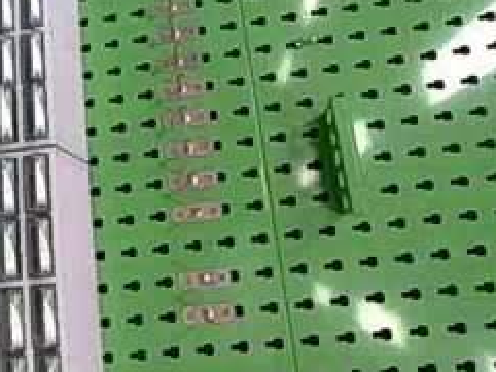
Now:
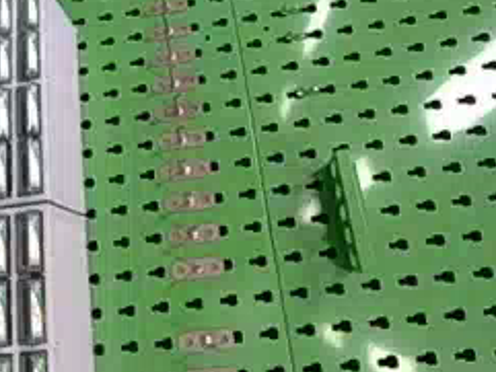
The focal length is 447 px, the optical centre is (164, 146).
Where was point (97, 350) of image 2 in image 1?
[101, 289]
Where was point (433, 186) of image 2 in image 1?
[424, 133]
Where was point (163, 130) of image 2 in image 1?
[164, 80]
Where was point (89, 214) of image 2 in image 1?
[92, 162]
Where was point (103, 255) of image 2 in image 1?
[106, 201]
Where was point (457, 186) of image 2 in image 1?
[448, 133]
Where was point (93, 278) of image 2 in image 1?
[96, 222]
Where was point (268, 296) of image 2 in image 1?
[264, 238]
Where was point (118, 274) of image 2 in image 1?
[120, 218]
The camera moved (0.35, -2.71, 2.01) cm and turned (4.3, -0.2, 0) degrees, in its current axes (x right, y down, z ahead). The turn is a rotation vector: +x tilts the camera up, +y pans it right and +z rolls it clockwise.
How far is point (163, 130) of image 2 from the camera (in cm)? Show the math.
Same point in image 1: (164, 80)
Lens distortion: small
Corrected for the turn = (164, 80) rotated by (-4.3, 0.2, 0) degrees = (166, 114)
Parallax in y = 114 - 130 = -16 px
Pixels from centre = 114 - 146 = -32 px
Depth = (focal length * move down - pixels from centre * move ahead) / parallax = (447 * (-2.71) - (-32) * 2.01) / (-16) = (-1211.37 - (-64.32)) / (-16) = -1147.05 / (-16) = 71.7 cm
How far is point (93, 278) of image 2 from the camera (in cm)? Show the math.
Same point in image 1: (96, 222)
Lens distortion: small
Corrected for the turn = (96, 222) rotated by (-4.3, 0.2, 0) degrees = (97, 257)
Parallax in y = 257 - 278 = -21 px
Pixels from centre = 257 - 146 = 111 px
Depth = (focal length * move down - pixels from centre * move ahead) / parallax = (447 * (-2.71) - 111 * 2.01) / (-21) = (-1211.37 - 223.11) / (-21) = -1434.48 / (-21) = 68.3 cm
